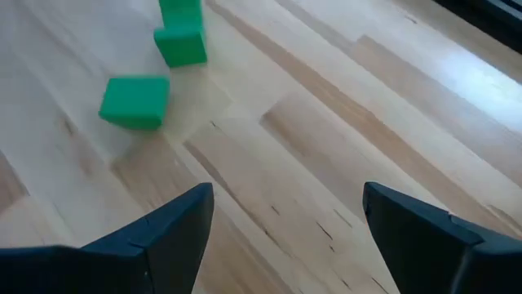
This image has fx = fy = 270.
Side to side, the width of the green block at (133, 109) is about 1.5 inches.
